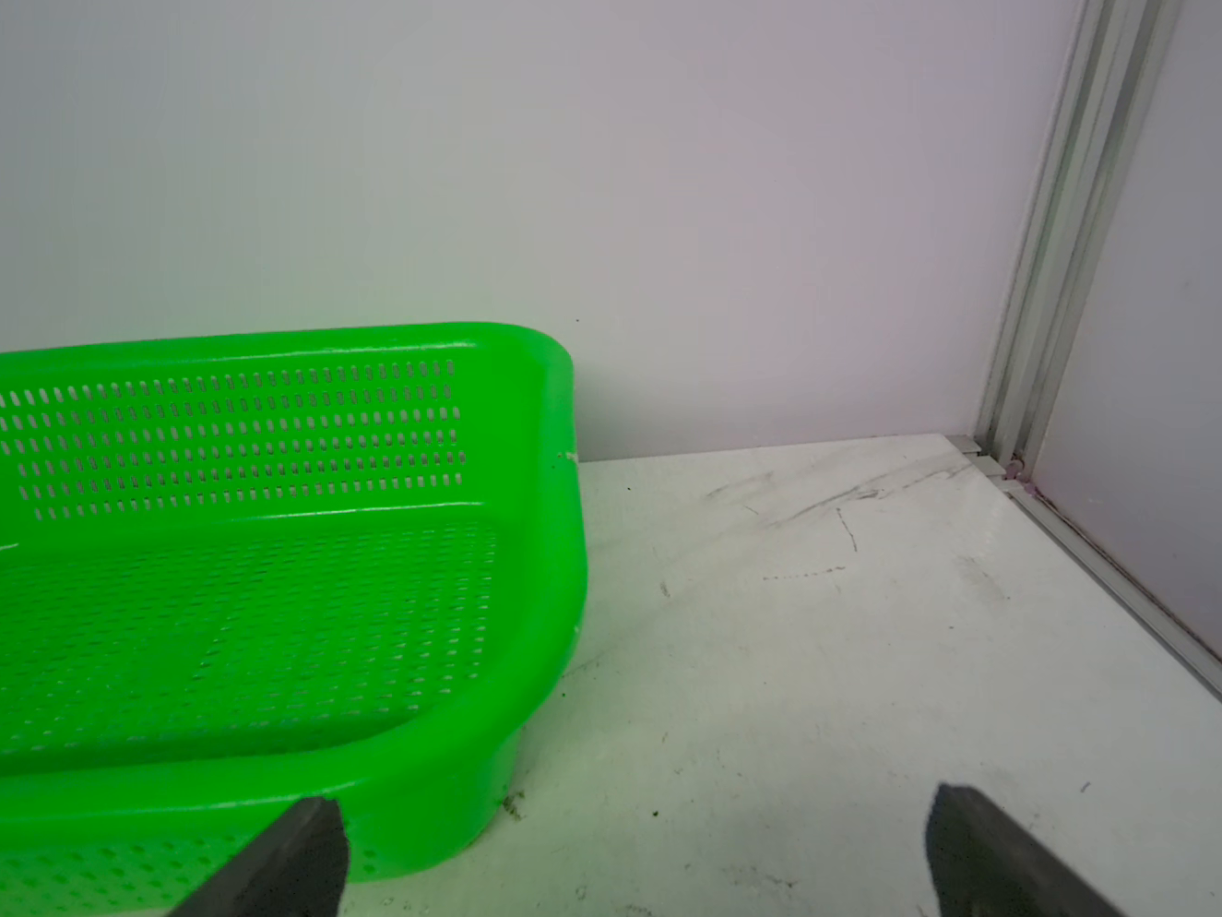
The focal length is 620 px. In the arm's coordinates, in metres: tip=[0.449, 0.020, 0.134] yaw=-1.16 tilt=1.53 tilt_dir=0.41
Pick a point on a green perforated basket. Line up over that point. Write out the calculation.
Green perforated basket: at (150, 590)
Going straight down, the gripper lands: below the picture
Error right in the picture: about -0.245 m
Error up in the picture: about 0.191 m
Picture right, in the arm's axes = (cos(yaw), sin(yaw)) = (cos(-1.16), sin(-1.16)) = (0.399, -0.917)
Picture up, in the arm's axes = (-sin(yaw), cos(yaw)) = (0.917, 0.399)
Move = error right * picture right + error up * picture up = -0.245 * (0.399, -0.917) + 0.191 * (0.917, 0.399) = (0.077, 0.301) m
Target = tip + move = (0.449, 0.020) + (0.077, 0.301) = (0.526, 0.321) m
Length of the move = sqrt(0.077^2 + 0.301^2) = 0.311 m
Lined up already (within 0.02 m)? 0.311 >= 0.02, so no
